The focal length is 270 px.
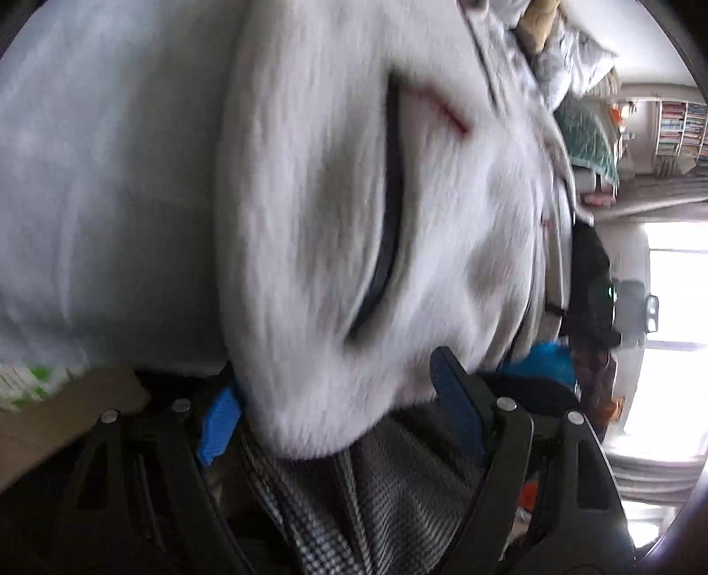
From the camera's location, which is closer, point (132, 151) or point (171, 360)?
point (132, 151)

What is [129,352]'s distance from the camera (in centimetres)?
10.1

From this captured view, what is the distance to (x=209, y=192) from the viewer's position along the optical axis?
0.362ft

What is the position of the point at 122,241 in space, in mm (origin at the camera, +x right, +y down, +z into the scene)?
(-99, -18, 90)

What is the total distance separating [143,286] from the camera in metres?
0.101

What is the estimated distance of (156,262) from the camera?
0.337 feet

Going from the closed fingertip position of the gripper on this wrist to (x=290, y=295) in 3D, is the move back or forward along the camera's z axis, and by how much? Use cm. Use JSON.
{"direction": "back", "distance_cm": 2.8}

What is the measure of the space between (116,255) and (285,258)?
0.081m

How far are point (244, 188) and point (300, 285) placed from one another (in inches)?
1.68

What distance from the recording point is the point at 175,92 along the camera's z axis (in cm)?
8.8

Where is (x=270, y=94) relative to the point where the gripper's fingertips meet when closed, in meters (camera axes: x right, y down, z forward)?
(-0.027, -0.104, -0.051)

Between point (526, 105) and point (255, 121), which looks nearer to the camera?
point (255, 121)

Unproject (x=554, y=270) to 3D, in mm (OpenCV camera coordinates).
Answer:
(382, -22, 383)

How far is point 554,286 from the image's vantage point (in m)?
0.385

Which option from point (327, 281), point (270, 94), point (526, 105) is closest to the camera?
point (270, 94)

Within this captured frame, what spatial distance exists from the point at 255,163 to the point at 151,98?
0.250 ft

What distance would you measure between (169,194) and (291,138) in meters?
0.062

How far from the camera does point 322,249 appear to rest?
108 millimetres

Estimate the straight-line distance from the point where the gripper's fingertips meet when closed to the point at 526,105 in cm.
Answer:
51.2

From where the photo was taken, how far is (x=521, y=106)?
30.6cm

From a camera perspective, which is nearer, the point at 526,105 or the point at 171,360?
the point at 171,360

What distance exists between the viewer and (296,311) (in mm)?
105

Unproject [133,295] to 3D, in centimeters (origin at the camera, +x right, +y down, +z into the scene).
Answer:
(-9.8, 0.6, 9.8)

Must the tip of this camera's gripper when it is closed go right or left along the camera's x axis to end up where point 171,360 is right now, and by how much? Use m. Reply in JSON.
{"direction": "left", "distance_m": 0.089}

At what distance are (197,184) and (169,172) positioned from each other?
0.050ft

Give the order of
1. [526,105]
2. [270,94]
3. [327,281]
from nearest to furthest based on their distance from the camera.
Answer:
[270,94] → [327,281] → [526,105]

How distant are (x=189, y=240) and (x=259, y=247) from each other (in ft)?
0.153
